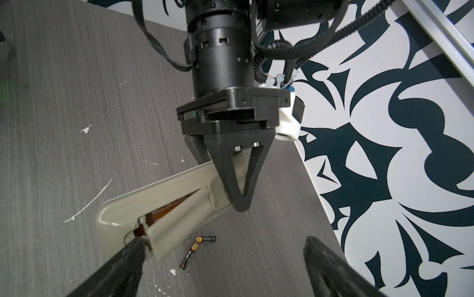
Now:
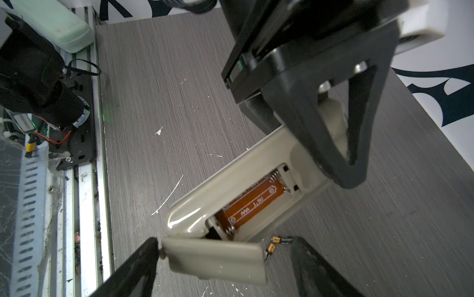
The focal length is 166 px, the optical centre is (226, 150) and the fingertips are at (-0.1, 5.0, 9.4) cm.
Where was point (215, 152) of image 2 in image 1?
[151, 160]
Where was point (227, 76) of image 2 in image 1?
[181, 113]
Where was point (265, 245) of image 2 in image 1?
[190, 245]
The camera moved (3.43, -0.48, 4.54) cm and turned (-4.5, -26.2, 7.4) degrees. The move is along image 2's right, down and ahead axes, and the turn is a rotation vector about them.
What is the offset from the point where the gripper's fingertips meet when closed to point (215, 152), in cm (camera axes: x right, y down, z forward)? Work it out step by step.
In image 1: (151, 160)
Lens distortion: small
Corrected for the turn = (151, 160) rotated by (4.5, 26.2, -7.4) degrees = (232, 150)
Parallax in x = 232 - 215 = 17 px
Pixels from centre = 232 - 226 = 6 px
Depth = (focal length * move right - pixels from centre * move ahead) / parallax = (166 * 3.43 - 6 * 4.54) / 17 = (569.38 - 27.24) / 17 = 542.14 / 17 = 31.9 cm
Right of the camera = (x - centre x) * depth / focal length = (215 - 226) * 31.9 / 166 = -2.1 cm
Down from the camera = (y - centre y) * depth / focal length = (152 - 150) * 31.9 / 166 = 0.4 cm
From the fingertips = (right, down, depth) - fingertips = (-2.1, 0.4, 31.9) - (-0.1, 5.0, 9.4) = (-2.0, -4.6, 22.5) cm
Between the fingers? no
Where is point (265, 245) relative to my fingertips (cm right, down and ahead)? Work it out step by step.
In image 1: (190, 245)
Lens distortion: small, but non-square pixels can throw off triangulation
Depth: about 27.2 cm
Right of the camera: about 6.6 cm
Down from the camera: about 14.6 cm
From the fingertips = (right, down, depth) - fingertips = (6.6, 14.6, 27.2) - (-0.1, 5.0, 9.4) = (6.7, 9.6, 17.8) cm
Between the fingers? no
